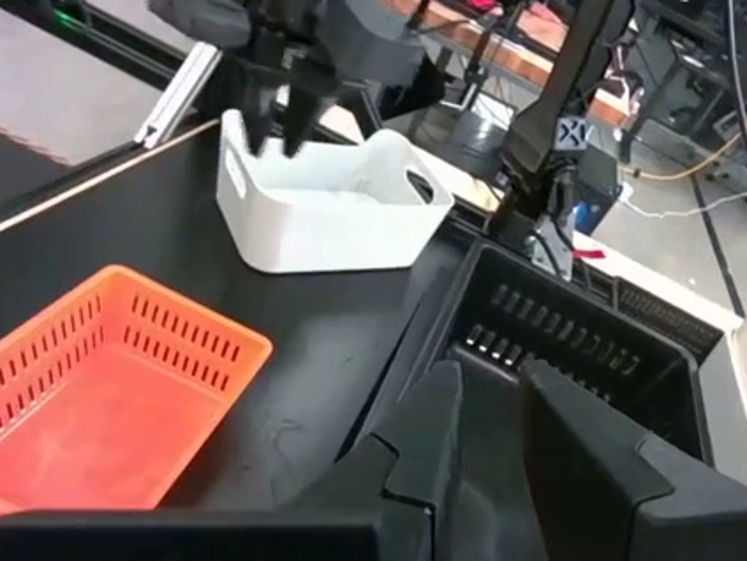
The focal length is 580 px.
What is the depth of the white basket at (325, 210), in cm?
50.7
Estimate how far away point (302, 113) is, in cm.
41.0
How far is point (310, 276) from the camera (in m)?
0.511
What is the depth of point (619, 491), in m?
0.066
